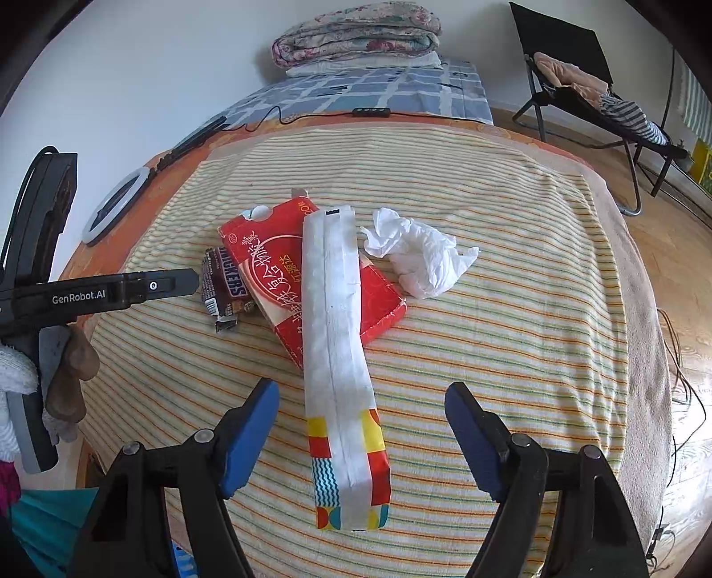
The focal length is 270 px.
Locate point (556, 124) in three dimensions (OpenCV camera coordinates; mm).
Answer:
(1195, -1119, 1034)

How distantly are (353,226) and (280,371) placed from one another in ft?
0.37

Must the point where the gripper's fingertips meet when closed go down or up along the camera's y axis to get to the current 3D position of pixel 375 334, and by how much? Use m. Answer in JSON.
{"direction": "up", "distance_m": 0.021}

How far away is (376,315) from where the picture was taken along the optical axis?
168 millimetres

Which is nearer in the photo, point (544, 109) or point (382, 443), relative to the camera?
point (382, 443)

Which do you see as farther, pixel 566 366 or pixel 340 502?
pixel 566 366

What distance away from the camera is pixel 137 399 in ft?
0.59

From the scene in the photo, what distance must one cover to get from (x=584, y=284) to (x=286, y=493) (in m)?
0.28

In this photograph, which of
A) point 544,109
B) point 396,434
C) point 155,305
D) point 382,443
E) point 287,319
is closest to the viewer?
point 382,443

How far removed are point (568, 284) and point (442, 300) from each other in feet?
0.39

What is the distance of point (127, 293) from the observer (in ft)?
0.38

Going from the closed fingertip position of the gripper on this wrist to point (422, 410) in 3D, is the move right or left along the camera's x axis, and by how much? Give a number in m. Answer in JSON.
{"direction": "right", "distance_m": 0.038}

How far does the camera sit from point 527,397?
0.479ft

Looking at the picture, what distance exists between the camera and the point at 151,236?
295 mm

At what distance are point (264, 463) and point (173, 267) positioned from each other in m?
0.23

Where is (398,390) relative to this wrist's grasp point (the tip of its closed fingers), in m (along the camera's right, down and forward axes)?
(0.024, 0.013, 0.033)

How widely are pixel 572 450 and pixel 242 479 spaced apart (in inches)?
7.39

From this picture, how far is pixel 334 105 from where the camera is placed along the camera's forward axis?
536 mm

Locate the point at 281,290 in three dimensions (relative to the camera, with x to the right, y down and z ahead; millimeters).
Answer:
(-51, -12, 178)

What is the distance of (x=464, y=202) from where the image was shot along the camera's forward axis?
0.23 meters

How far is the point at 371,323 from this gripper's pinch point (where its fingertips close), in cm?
4.7

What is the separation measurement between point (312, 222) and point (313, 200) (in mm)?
85

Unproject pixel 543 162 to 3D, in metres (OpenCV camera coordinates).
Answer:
(0.246, -0.196, 0.264)

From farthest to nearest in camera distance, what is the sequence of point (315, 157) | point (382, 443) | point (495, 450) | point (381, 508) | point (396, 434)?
point (315, 157)
point (396, 434)
point (382, 443)
point (381, 508)
point (495, 450)

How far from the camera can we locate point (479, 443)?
7.6cm

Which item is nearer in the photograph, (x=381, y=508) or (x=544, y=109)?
(x=381, y=508)

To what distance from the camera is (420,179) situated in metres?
0.26
